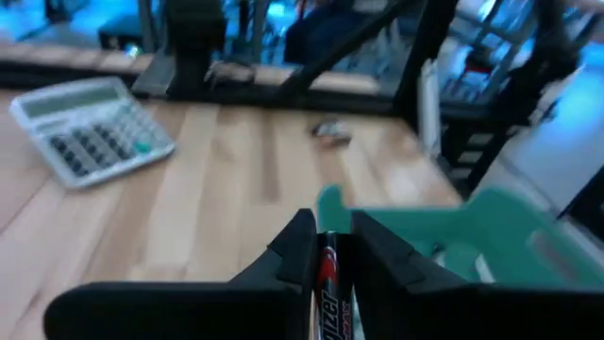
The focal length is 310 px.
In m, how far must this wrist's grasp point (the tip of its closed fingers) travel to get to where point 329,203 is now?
0.137

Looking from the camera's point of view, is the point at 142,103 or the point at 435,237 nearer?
the point at 435,237

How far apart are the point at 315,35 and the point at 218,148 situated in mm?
2179

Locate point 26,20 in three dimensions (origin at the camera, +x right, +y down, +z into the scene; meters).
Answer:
(-2.734, -1.503, 2.986)

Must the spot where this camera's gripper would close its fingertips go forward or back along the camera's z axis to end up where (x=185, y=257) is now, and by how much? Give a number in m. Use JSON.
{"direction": "forward", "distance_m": 0.162}

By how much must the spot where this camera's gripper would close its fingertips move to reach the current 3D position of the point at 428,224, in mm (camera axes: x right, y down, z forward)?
(112, 31, 191)

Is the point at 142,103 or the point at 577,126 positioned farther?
the point at 577,126

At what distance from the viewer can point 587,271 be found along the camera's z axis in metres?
0.227

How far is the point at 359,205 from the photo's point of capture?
14.18 inches

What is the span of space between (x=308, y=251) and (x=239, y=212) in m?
0.261

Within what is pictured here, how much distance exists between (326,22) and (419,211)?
2340 mm

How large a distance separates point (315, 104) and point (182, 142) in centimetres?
22.8

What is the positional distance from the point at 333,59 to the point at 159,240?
0.360 m

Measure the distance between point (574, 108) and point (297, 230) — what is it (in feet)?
12.565

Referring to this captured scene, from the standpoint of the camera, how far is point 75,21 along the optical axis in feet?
10.420

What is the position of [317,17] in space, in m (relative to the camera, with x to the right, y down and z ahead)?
(0.098, -1.206, 2.358)

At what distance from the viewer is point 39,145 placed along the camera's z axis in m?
0.326

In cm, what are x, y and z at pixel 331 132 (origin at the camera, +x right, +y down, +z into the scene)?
(4.1, -6.2, 47.0)

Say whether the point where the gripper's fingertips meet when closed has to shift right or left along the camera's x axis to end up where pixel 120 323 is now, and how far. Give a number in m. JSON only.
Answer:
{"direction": "left", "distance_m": 0.032}

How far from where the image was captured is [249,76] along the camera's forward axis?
0.547 meters

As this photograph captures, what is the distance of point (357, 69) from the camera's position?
2.533 m

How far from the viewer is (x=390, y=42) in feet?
7.842

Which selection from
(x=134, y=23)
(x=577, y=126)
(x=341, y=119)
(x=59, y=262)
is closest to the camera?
(x=59, y=262)

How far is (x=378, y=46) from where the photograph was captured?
7.925 ft

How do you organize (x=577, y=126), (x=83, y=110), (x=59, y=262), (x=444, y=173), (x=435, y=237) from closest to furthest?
(x=59, y=262)
(x=435, y=237)
(x=83, y=110)
(x=444, y=173)
(x=577, y=126)

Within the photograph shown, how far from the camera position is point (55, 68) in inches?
18.94
